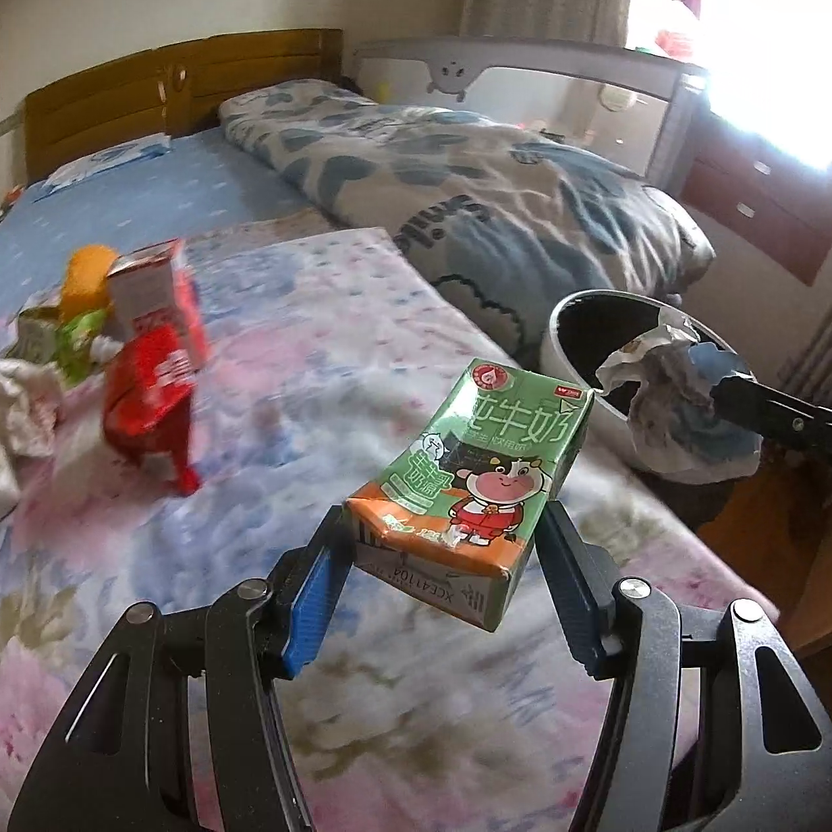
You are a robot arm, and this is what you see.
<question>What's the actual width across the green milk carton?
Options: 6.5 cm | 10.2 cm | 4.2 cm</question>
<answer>4.2 cm</answer>
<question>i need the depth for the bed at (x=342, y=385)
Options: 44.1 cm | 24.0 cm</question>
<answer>24.0 cm</answer>
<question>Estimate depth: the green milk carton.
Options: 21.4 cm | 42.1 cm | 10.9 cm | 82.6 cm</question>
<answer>10.9 cm</answer>
